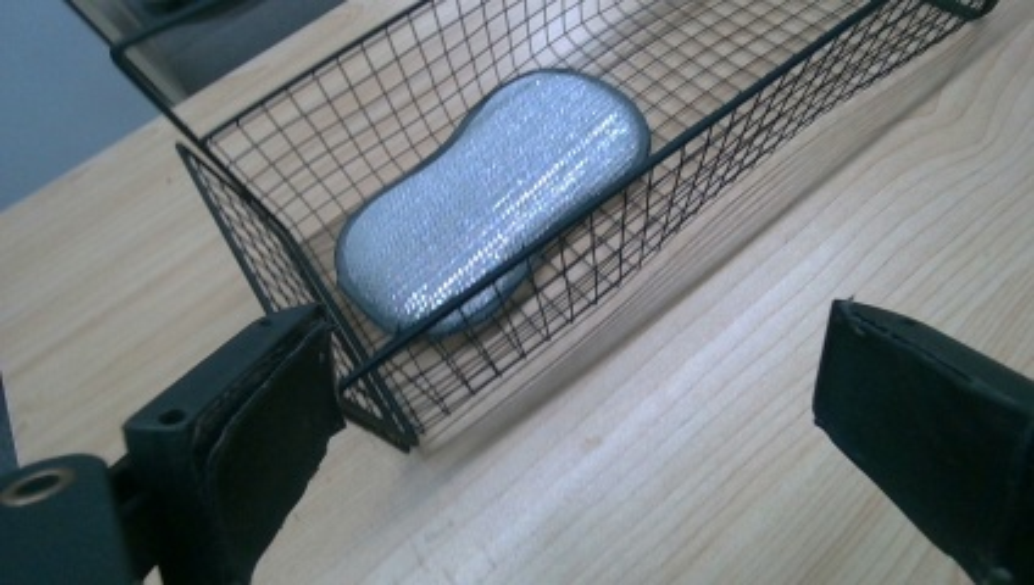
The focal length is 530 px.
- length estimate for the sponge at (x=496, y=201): 167 millimeters.
